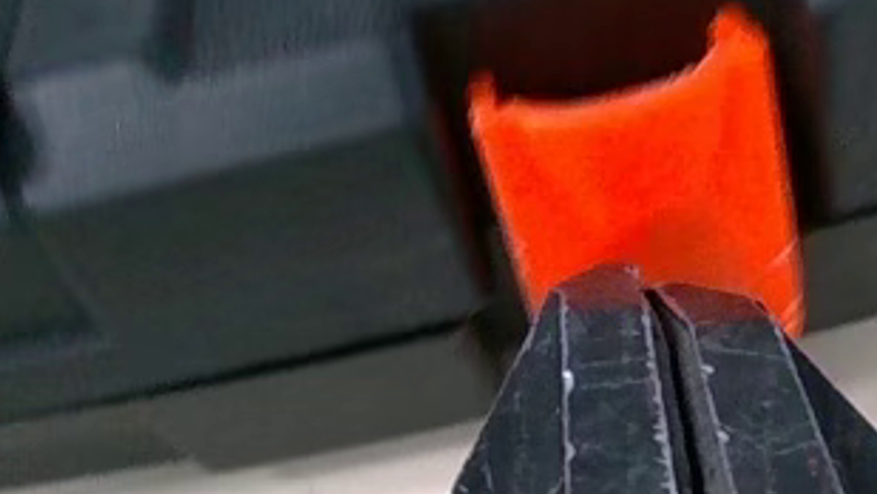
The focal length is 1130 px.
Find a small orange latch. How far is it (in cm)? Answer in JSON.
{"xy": [659, 174], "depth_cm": 10.7}
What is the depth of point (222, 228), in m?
0.11
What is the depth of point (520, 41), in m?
0.11
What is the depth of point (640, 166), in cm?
10.6
